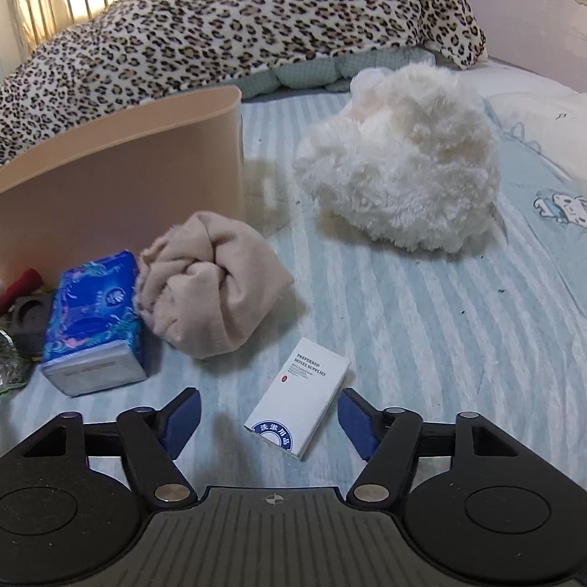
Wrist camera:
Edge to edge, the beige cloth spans 8.0 cm.
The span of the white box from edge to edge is 3.2 cm.
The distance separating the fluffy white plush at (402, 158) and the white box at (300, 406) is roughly 17.6 cm.
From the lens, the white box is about 16.6 cm away.
